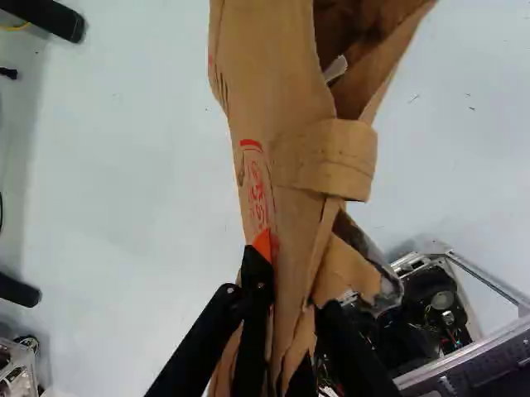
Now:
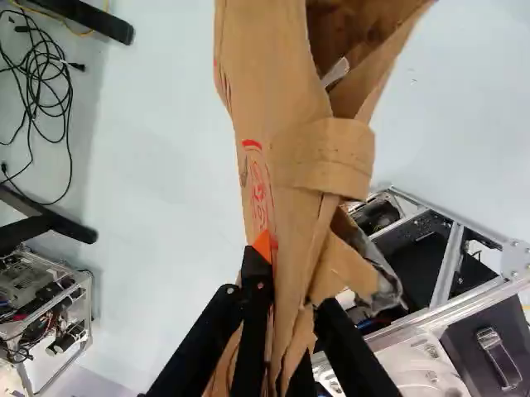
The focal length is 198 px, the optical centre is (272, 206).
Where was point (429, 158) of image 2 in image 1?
[483, 206]
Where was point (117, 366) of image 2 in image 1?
out of view
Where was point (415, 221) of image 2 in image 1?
[523, 338]
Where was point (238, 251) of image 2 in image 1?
hidden
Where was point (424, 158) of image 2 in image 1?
[477, 206]
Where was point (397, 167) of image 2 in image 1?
[443, 216]
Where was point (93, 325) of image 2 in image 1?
[46, 395]
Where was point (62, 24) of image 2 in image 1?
out of view
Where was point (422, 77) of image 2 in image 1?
[483, 105]
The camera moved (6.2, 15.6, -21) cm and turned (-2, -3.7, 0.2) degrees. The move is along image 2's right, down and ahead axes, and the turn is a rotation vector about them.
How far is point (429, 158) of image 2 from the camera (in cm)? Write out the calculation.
In image 1: (483, 206)
Lens distortion: too large to triangulate
Depth by eye ≈ 72.3 cm
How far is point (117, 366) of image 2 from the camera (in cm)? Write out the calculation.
In image 1: out of view, so can't triangulate
Depth by eye ≈ 128.1 cm
